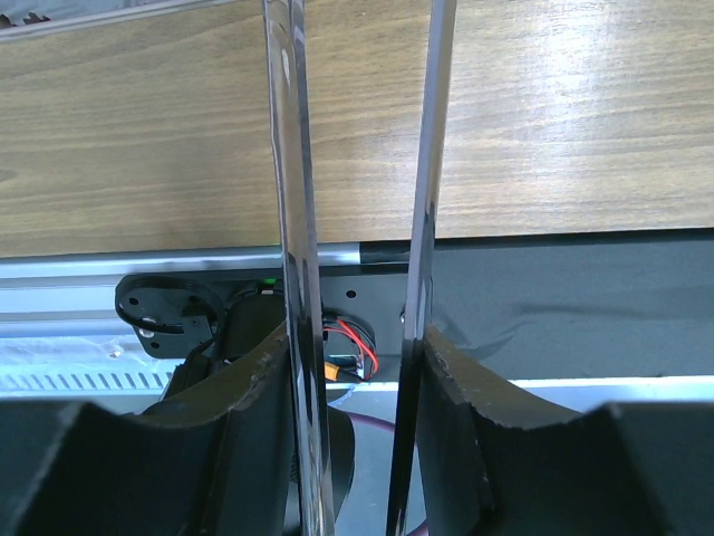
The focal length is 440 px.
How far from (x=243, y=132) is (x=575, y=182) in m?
0.18

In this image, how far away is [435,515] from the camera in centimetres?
10.4

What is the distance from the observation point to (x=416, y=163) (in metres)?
0.23

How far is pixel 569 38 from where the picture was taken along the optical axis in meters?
0.19

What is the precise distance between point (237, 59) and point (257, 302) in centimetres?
13.0

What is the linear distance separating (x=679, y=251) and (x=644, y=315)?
51 millimetres

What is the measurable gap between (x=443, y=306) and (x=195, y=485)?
0.24 meters

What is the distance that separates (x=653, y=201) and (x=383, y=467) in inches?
11.75

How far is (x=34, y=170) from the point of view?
237mm

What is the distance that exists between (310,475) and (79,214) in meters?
0.20

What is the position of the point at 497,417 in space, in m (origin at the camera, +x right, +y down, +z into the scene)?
(0.020, 0.022, 0.065)

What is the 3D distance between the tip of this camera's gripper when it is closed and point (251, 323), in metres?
0.11

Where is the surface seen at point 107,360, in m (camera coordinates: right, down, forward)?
(-0.187, 0.066, 0.320)

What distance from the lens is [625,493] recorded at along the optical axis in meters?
0.04

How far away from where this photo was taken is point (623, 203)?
24.1 cm

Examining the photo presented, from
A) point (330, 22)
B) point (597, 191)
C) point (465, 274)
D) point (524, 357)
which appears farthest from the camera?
point (524, 357)

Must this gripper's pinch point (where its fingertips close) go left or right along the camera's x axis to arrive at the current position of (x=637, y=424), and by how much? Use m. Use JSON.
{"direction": "right", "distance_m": 0.023}

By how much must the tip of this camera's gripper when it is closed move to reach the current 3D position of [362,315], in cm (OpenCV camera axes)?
(0.3, 1.1, 14.0)

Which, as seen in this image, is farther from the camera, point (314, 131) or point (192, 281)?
point (192, 281)

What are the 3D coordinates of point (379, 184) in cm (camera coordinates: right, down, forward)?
(1.0, -4.7, 23.8)

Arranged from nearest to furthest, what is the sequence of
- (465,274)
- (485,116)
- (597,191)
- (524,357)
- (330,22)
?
1. (330,22)
2. (485,116)
3. (597,191)
4. (465,274)
5. (524,357)

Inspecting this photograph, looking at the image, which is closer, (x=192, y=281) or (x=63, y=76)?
(x=63, y=76)

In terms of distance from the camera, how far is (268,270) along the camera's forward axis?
0.902ft

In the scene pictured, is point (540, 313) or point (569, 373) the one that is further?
point (569, 373)

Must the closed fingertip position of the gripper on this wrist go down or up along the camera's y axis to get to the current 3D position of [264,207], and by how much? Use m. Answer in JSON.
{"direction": "up", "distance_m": 0.054}

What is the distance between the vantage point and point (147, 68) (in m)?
0.20

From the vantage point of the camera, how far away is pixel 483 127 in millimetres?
218
